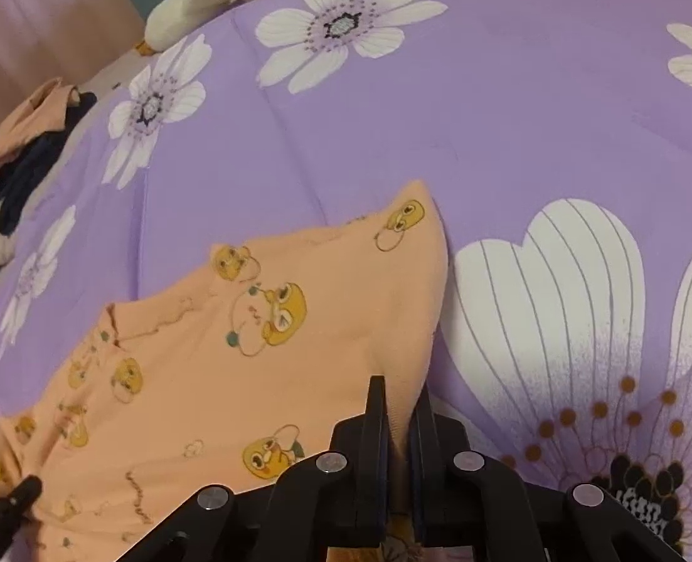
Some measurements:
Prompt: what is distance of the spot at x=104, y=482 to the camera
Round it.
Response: It's 17 centimeters away.

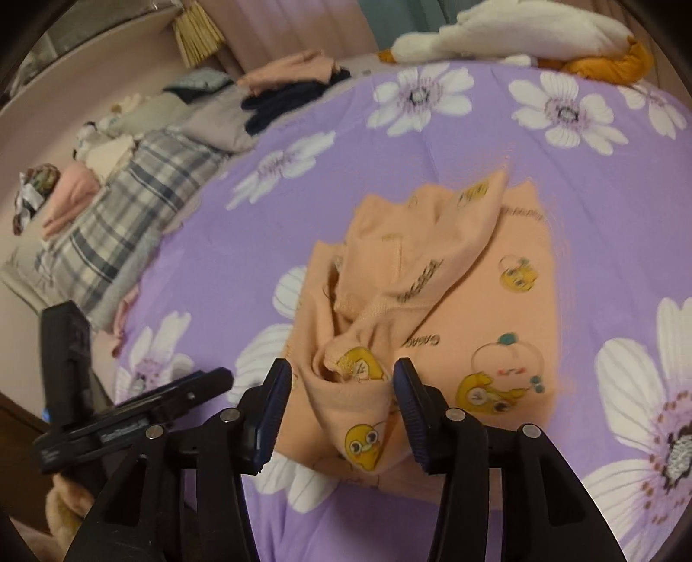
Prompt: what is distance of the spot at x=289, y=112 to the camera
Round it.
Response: It's 60 centimeters away.

